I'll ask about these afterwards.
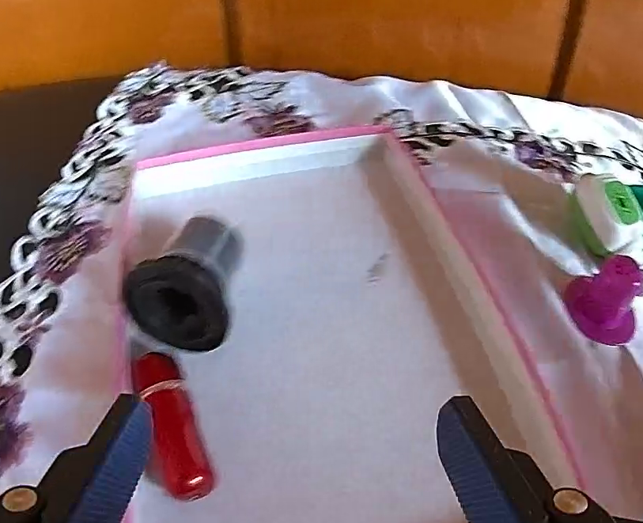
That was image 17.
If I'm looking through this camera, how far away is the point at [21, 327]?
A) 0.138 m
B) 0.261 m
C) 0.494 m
B) 0.261 m
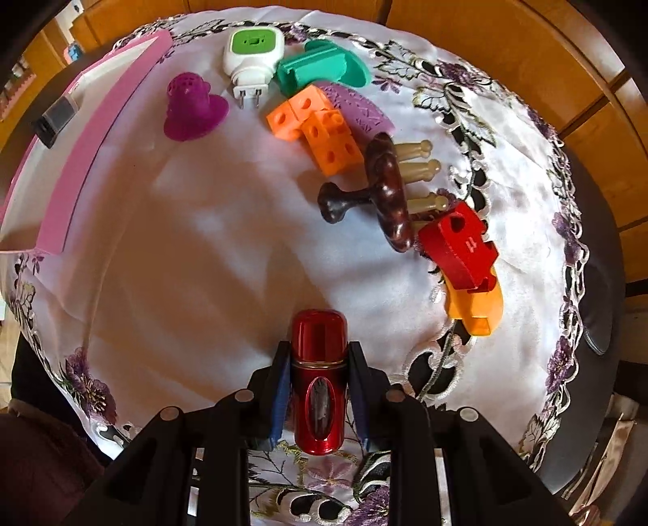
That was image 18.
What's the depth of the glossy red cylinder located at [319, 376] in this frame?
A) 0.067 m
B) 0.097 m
B) 0.097 m
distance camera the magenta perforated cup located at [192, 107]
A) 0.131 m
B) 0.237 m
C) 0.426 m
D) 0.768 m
A) 0.131 m
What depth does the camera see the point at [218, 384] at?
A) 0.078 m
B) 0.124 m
B) 0.124 m
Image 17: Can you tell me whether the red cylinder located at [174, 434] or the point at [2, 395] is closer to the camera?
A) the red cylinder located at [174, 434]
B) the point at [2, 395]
A) the red cylinder located at [174, 434]
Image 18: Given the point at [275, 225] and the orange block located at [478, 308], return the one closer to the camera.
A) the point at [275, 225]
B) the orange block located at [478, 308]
B) the orange block located at [478, 308]
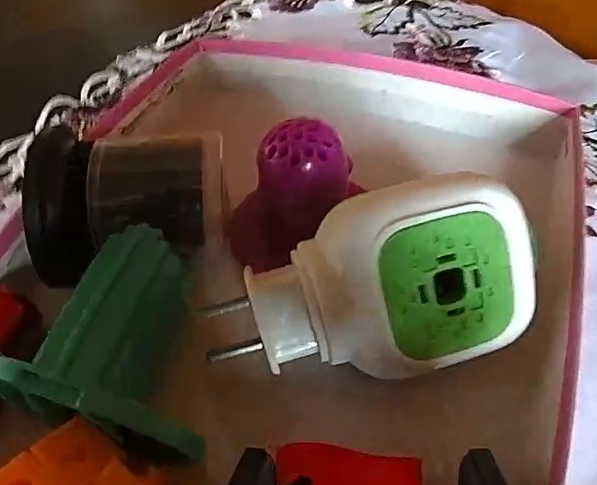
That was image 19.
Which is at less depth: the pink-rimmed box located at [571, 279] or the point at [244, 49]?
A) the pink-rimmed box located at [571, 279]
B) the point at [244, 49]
A) the pink-rimmed box located at [571, 279]
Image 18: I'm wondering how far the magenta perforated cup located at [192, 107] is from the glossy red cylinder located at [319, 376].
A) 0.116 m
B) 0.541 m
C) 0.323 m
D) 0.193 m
D) 0.193 m
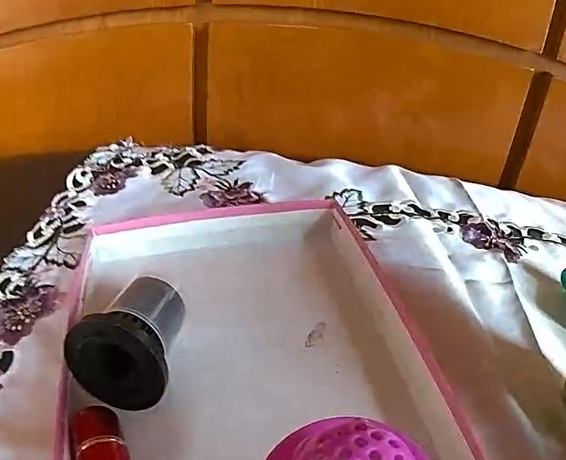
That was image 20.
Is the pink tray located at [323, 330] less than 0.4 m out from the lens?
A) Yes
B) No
A) Yes
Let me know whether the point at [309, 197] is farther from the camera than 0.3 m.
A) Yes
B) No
A) Yes
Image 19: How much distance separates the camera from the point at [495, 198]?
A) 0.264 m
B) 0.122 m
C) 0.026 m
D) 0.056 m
B) 0.122 m
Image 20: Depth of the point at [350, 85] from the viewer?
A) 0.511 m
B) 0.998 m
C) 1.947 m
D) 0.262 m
A) 0.511 m
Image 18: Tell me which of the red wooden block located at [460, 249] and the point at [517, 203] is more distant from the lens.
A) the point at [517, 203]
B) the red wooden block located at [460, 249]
A) the point at [517, 203]
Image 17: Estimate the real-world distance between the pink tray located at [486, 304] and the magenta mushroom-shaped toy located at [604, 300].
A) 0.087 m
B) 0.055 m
A) 0.087 m
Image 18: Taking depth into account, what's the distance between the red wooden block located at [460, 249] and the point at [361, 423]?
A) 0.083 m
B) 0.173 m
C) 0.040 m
A) 0.083 m
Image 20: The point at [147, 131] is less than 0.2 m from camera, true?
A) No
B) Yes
A) No
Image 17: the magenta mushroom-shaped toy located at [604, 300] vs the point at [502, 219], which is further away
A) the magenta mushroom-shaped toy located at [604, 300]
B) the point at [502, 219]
B) the point at [502, 219]
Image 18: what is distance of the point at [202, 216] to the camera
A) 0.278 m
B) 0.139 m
B) 0.139 m
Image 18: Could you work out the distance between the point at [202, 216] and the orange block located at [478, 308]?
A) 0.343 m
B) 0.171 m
B) 0.171 m
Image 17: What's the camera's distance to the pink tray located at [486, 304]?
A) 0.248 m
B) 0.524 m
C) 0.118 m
A) 0.248 m
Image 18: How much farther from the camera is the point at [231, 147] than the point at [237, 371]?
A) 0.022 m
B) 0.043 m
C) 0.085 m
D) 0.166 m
A) 0.022 m
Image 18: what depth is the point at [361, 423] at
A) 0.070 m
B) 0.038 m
A) 0.070 m
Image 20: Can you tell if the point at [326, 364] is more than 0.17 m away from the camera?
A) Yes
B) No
A) Yes
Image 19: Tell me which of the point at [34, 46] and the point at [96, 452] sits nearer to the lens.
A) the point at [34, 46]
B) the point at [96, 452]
B) the point at [96, 452]
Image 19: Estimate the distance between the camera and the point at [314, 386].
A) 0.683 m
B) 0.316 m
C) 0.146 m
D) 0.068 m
C) 0.146 m
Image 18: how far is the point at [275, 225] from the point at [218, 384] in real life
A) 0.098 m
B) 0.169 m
A) 0.098 m
